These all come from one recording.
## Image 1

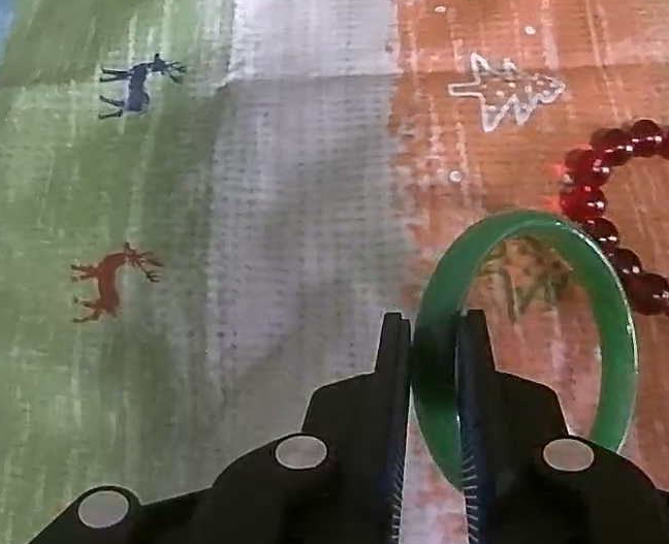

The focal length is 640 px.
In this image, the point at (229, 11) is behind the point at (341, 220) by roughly 3.7 cm.
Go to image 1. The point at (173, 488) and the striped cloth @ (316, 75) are 15.1 cm apart.
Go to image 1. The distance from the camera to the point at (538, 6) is 22.6 cm.
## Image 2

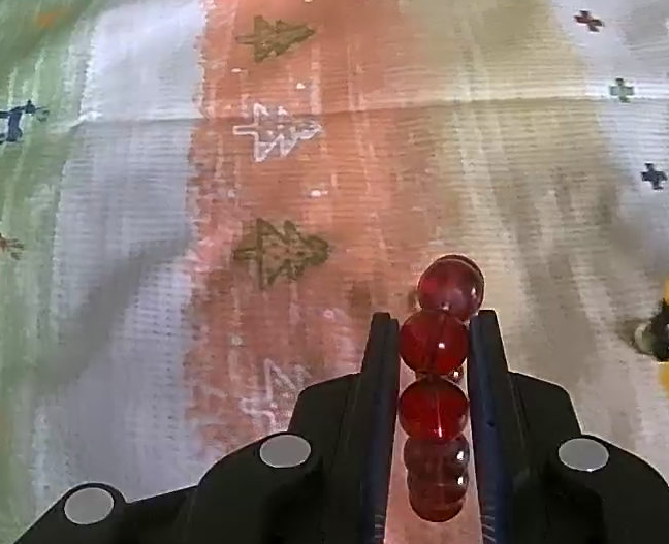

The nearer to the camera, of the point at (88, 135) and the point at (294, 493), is the point at (294, 493).
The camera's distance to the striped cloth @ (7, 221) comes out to 27.1 cm.
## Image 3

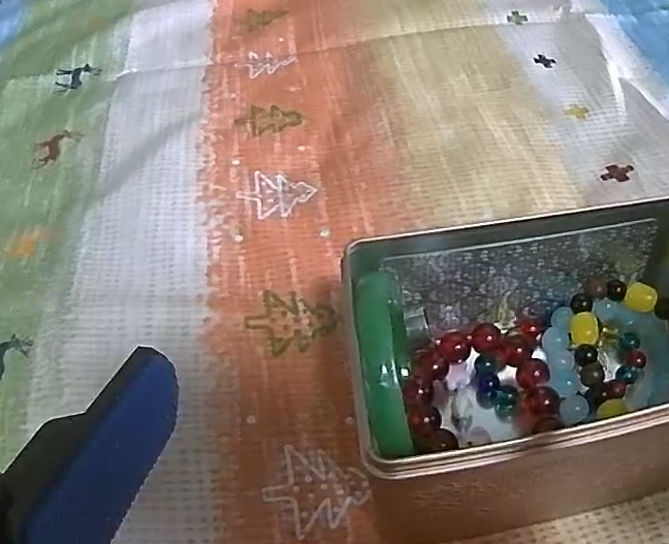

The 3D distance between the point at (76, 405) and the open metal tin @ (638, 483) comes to 22.0 cm.
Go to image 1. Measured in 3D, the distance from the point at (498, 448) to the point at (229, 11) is 21.4 cm.
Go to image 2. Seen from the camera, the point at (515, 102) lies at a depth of 31.1 cm.
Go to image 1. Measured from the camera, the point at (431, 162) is 20.8 cm away.
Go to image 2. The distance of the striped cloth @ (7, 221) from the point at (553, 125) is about 27.5 cm.
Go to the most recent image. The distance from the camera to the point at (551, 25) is 42.6 cm.
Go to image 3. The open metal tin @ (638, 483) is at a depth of 19.5 cm.
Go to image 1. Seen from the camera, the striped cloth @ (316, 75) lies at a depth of 22.6 cm.
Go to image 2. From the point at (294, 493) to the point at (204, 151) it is 24.0 cm.
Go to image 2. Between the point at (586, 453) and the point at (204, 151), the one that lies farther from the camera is the point at (204, 151).
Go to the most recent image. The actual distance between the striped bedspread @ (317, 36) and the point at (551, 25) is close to 17.5 cm.
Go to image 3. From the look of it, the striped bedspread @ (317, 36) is 43.5 cm from the camera.
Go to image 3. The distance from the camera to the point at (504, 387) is 24.7 cm.
